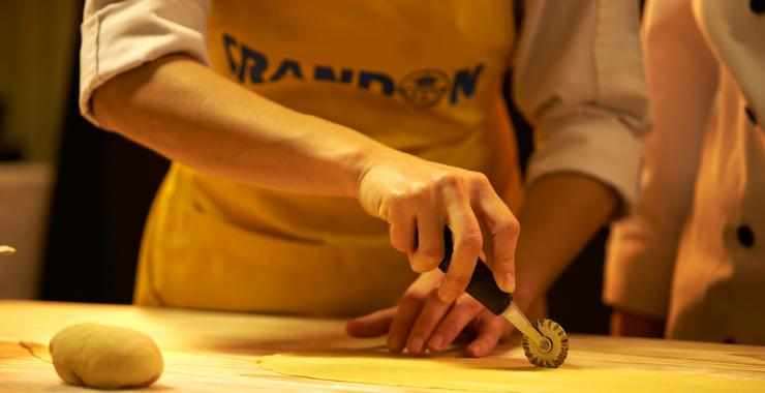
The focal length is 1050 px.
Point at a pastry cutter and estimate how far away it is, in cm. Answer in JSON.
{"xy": [501, 304], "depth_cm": 88.5}
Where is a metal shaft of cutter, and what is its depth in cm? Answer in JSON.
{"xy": [524, 325], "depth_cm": 89.1}
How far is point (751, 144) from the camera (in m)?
1.194
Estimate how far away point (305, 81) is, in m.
1.173
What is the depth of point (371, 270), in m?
1.222
